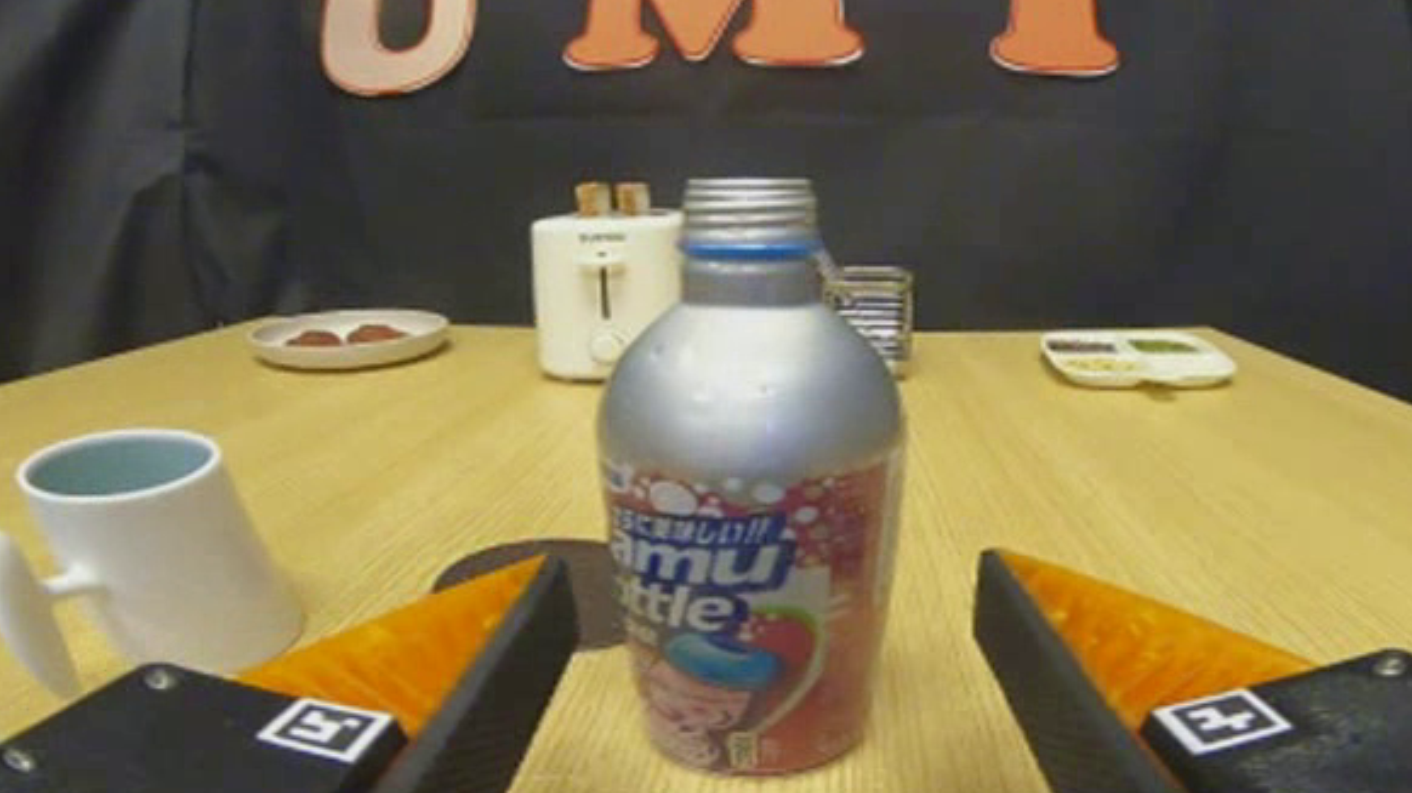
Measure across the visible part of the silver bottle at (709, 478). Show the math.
Physical size ~ 6.1 cm
Opposite edges: (602, 478), (898, 478)
Apparent size = 898 - 602 = 296 px
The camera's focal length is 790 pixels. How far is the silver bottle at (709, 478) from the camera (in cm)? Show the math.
Depth = focal length * physical size / apparent size = 790 * 6.1 / 296 = 16.3 cm
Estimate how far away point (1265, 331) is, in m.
0.840
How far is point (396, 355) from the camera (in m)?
0.692
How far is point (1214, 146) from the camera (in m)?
0.833
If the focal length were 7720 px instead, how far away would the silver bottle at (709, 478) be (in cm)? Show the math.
Depth = focal length * physical size / apparent size = 7720 * 6.1 / 296 = 159.1 cm
